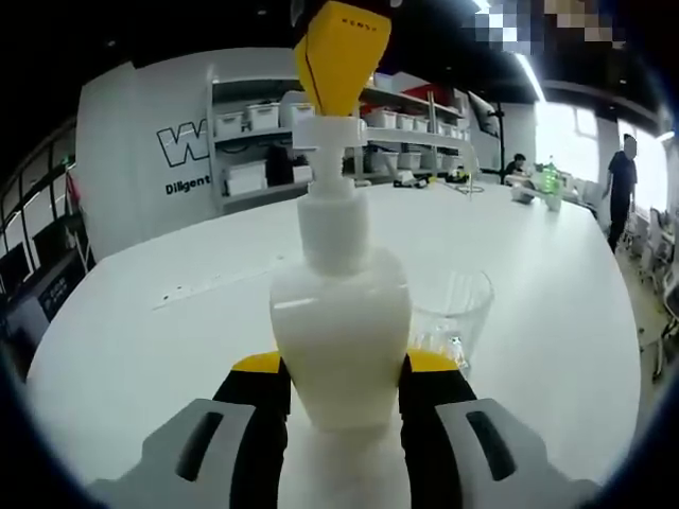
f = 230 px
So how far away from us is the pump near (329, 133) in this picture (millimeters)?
74 mm
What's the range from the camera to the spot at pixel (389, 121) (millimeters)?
2518 mm
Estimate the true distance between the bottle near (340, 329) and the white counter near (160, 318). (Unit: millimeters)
333 mm
